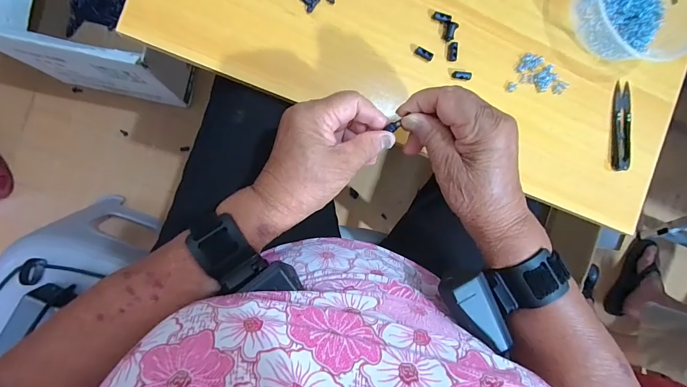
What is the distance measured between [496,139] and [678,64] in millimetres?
360

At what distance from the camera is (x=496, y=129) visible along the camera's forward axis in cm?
23.7

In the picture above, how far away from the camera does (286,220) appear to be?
265 millimetres

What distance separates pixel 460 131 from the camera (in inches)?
9.84

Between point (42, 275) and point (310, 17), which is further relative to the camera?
point (42, 275)

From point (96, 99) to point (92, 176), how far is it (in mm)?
170

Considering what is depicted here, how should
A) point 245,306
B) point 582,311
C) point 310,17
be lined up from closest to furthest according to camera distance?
point 245,306
point 582,311
point 310,17

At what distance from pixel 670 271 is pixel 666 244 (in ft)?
0.49

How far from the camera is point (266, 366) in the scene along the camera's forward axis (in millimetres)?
179

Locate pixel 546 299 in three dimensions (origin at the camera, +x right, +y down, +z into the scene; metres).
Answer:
(0.151, 0.079, 0.256)

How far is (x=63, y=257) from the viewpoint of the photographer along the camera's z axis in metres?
0.50

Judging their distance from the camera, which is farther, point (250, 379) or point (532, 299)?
point (532, 299)

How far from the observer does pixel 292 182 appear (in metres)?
0.26

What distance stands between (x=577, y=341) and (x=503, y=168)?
0.14 meters

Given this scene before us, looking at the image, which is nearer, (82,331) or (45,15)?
(82,331)

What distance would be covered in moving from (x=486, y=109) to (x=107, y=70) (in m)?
0.62

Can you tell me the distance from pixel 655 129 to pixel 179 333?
53.3 centimetres

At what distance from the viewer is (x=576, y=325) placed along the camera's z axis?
10.21 inches

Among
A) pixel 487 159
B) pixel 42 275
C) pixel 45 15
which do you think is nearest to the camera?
pixel 487 159

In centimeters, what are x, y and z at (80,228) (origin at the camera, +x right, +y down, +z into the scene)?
(-41.8, 5.5, 54.6)

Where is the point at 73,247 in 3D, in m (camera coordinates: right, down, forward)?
(-0.407, 0.081, 0.517)

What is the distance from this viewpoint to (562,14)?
0.38 m

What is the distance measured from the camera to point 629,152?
0.40 metres
